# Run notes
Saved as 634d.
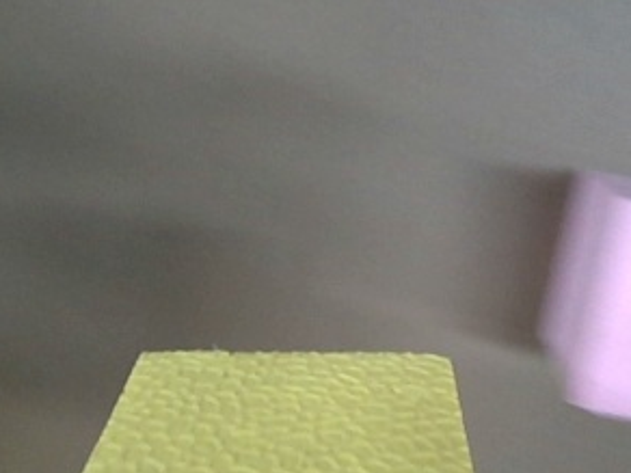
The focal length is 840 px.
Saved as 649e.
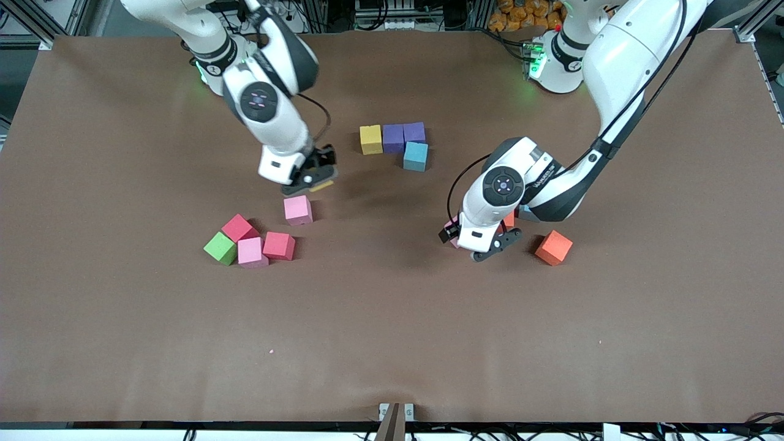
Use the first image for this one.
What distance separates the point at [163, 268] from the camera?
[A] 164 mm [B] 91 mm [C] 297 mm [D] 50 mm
[C]
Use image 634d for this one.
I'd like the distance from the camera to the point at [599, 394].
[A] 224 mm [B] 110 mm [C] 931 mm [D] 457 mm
[A]
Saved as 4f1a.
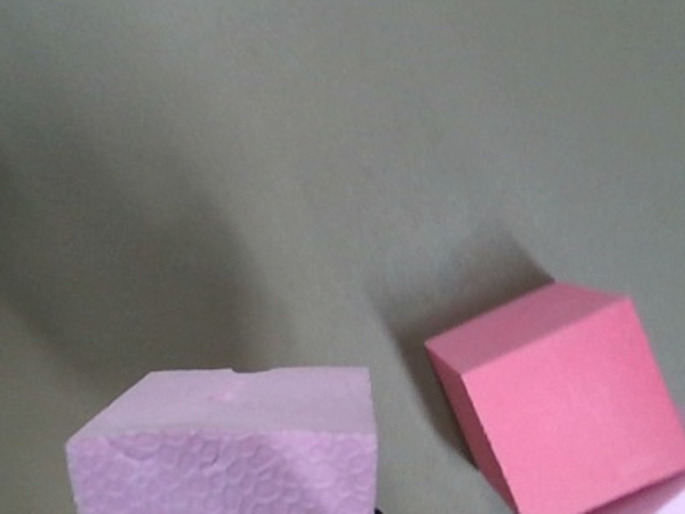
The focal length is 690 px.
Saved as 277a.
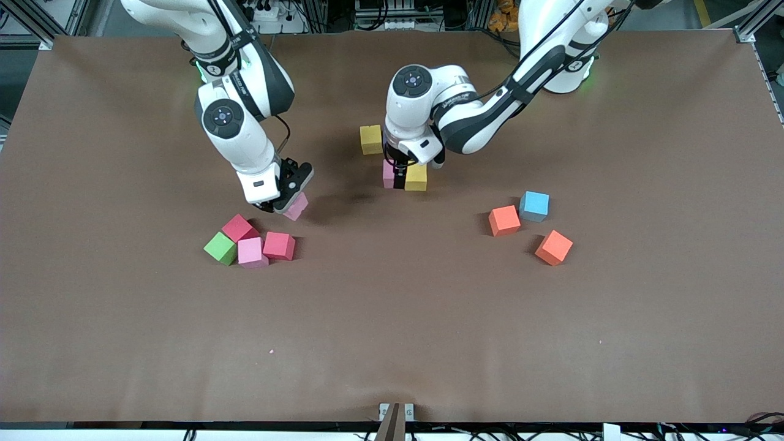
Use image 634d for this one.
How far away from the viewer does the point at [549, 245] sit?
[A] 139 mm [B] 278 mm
[B]
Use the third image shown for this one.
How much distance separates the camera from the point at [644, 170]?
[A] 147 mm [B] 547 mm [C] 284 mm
[C]
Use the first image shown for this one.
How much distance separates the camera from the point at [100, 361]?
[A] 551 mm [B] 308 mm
[B]
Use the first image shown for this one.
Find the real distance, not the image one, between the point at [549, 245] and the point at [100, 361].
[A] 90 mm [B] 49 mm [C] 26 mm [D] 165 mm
[D]
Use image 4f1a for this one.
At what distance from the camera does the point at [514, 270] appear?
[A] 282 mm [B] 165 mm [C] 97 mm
[A]
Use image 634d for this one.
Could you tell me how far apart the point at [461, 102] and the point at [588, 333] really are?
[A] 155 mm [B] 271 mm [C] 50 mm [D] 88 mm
[D]
